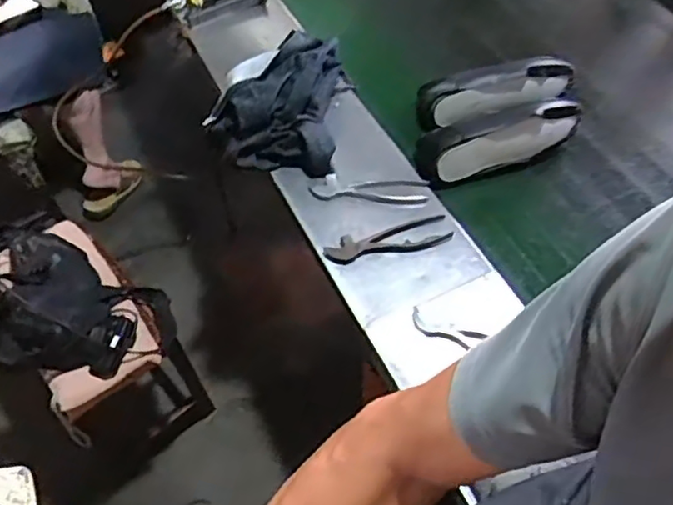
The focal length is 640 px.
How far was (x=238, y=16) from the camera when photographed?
4.553ft

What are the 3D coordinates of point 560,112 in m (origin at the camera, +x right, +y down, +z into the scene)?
(0.388, -0.242, 1.105)

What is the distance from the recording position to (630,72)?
4.512 feet

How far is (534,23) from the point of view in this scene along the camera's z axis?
1.438 m

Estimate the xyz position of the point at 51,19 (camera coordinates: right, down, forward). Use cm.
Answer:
(-74.0, -60.4, 165.1)

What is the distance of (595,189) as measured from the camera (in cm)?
109.4

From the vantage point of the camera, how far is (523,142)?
1.101 meters

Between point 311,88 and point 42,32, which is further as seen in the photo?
point 42,32

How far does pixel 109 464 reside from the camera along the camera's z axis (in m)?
1.421

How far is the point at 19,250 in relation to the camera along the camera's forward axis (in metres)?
1.289

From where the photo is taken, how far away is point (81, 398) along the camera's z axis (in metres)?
1.149

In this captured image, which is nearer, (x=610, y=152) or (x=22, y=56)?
(x=610, y=152)

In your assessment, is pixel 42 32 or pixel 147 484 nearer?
pixel 147 484

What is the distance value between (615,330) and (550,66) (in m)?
0.989

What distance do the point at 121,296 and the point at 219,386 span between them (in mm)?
365

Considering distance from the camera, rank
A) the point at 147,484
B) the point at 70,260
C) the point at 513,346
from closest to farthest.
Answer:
the point at 513,346
the point at 70,260
the point at 147,484

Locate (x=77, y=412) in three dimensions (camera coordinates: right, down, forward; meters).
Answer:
(-0.470, 0.290, 1.153)

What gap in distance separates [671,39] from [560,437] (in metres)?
1.363

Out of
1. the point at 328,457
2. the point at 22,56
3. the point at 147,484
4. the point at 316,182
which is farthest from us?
the point at 22,56

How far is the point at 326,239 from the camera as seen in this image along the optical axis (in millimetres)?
1007

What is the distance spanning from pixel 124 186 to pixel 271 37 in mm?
822

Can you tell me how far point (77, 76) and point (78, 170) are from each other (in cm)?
30.4
